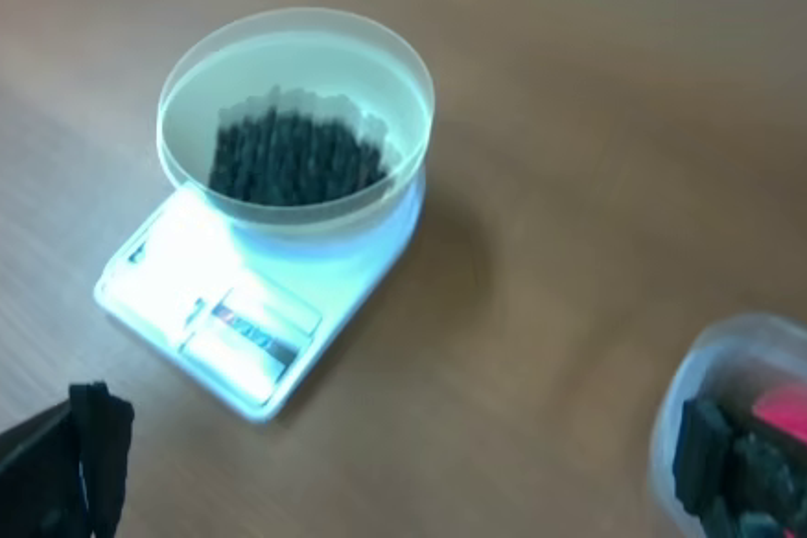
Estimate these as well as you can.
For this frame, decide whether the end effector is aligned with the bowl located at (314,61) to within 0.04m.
No

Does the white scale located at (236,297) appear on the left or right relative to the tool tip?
Left

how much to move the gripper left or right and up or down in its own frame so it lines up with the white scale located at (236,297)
Left 0.109m, down 0.140m

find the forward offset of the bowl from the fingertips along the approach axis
0.364m

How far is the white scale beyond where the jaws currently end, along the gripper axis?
0.249m

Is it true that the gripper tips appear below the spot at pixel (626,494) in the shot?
No

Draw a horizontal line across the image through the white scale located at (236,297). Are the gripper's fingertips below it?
Yes

